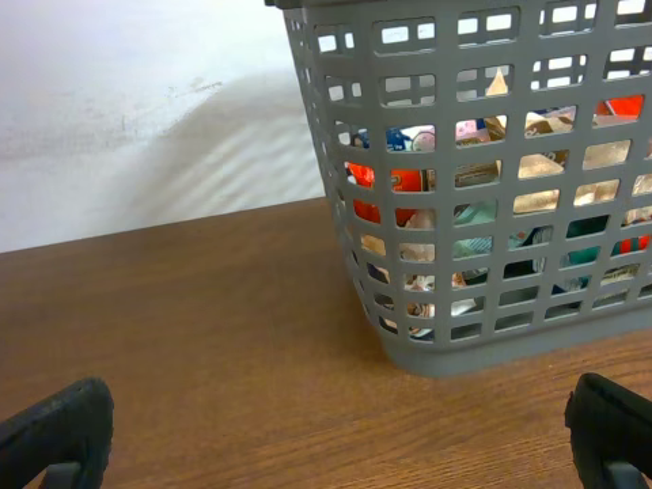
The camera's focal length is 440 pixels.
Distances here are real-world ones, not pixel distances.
point <270, 99> distance from point <84, 226> ... 30.2 centimeters
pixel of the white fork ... Not in the image
